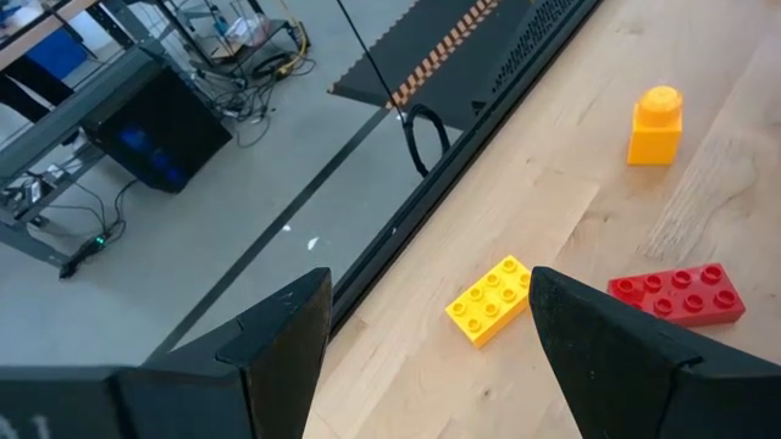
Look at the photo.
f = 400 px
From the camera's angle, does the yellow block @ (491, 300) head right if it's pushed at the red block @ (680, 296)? yes
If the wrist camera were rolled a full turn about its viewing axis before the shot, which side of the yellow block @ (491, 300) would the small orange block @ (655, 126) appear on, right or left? right
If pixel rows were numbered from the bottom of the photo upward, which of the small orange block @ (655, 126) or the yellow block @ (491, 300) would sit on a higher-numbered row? the small orange block
